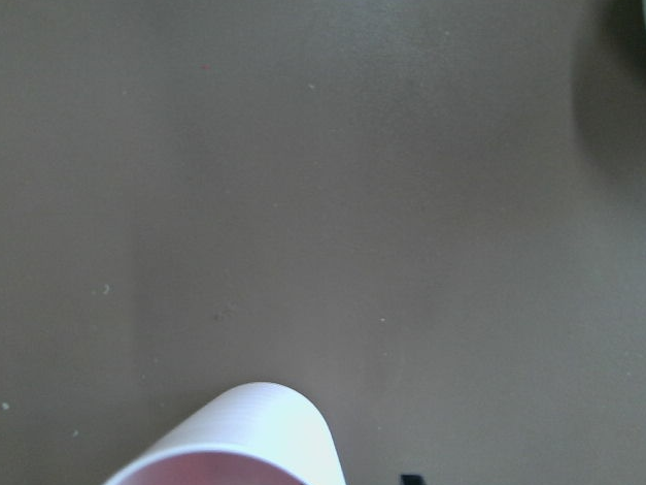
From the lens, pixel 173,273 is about 19.8cm away.
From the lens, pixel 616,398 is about 19.4cm away.
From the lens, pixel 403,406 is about 19.6cm away.
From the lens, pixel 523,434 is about 19.5cm away.
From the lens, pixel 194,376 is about 19.8cm away.
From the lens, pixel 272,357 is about 19.7cm away.
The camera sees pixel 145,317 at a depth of 19.8cm.
